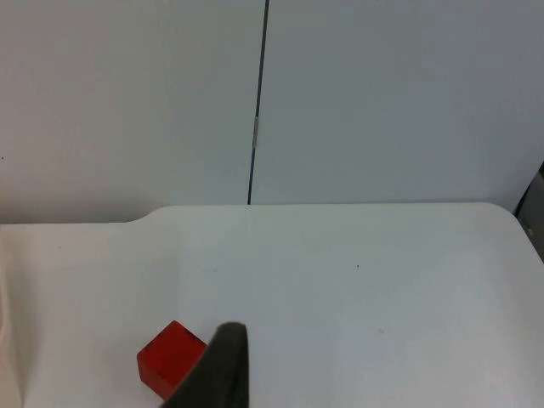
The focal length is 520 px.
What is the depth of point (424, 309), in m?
0.608
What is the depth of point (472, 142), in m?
0.663
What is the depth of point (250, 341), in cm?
55.4
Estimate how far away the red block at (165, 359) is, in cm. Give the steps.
Physical size ≈ 6.4 cm
Opposite edges: (146, 384), (189, 331)
Size in pixels = √((189 − 146)² + (384 − 331)²) = 68 px
Distance = focal length × physical size / size in pixels = 520 × 6.4 / 68 = 48.9 cm
